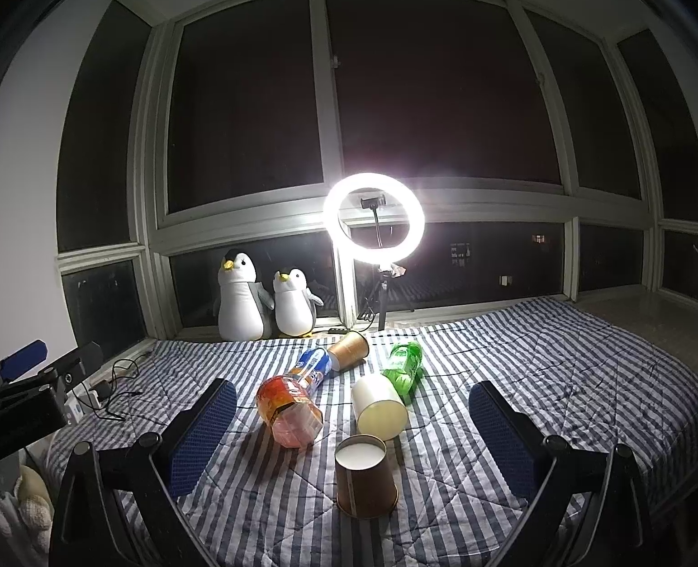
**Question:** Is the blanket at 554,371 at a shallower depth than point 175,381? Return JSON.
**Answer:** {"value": true}

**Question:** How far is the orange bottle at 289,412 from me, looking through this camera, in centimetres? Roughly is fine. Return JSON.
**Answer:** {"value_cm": 34}

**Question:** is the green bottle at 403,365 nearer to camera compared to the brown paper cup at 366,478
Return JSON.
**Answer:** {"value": false}

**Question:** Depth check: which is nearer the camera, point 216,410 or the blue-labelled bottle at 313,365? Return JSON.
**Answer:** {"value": "point 216,410"}

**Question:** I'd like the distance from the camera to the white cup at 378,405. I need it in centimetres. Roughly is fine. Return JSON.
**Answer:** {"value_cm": 35}

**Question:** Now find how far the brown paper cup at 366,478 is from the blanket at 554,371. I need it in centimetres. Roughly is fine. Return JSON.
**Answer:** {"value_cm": 45}

